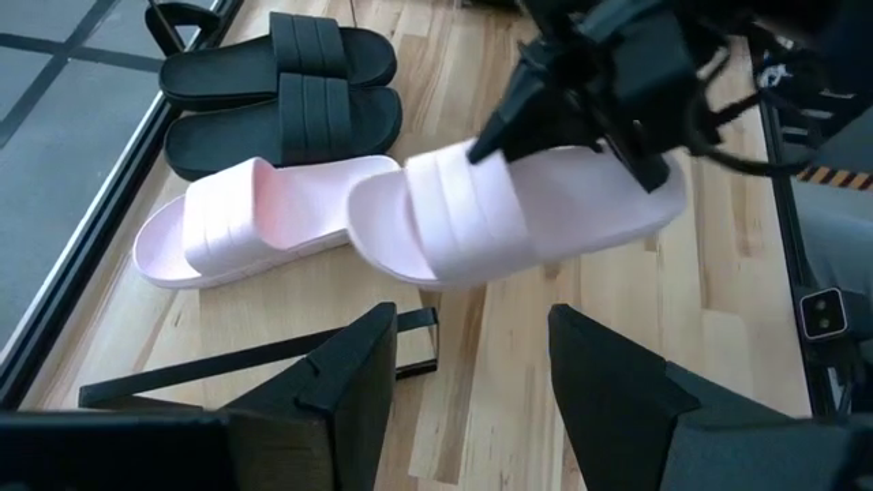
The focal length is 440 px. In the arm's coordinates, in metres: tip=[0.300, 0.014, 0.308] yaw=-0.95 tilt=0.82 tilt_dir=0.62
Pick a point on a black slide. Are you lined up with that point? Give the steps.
Black slide: pixel (329, 123)
Spot straight below the gripper: (449, 434)
Gap right in the picture ≈ -0.117 m
Gap up in the picture ≈ 0.269 m
Picture right, in the arm's axes = (cos(yaw), sin(yaw)) = (cos(-0.95), sin(-0.95)) = (0.582, -0.813)
Picture up, in the arm's axes = (-sin(yaw), cos(yaw)) = (0.813, 0.582)
Move = gap right × picture right + gap up × picture up = -0.117 × (0.582, -0.813) + 0.269 × (0.813, 0.582) = (0.151, 0.252) m
Goal = tip + move = (0.300, 0.014) + (0.151, 0.252) = (0.451, 0.266) m
Distance to move = √(0.151² + 0.252²) = 0.294 m
Lined up (within 0.02 m)? 0.294 ≥ 0.02, so no
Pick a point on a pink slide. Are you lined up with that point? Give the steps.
Pink slide: pixel (255, 217)
Spot straight below the gripper: (449, 434)
Gap right in the picture ≈ -0.170 m
Gap up in the picture ≈ 0.166 m
Picture right, in the arm's axes = (cos(yaw), sin(yaw)) = (cos(-0.95), sin(-0.95)) = (0.582, -0.813)
Picture up, in the arm's axes = (-sin(yaw), cos(yaw)) = (0.813, 0.582)
Move = gap right × picture right + gap up × picture up = -0.170 × (0.582, -0.813) + 0.166 × (0.813, 0.582) = (0.036, 0.235) m
Goal = tip + move = (0.300, 0.014) + (0.036, 0.235) = (0.336, 0.249) m
Distance to move = √(0.036² + 0.235²) = 0.238 m
Lined up (within 0.02 m)? 0.238 ≥ 0.02, so no
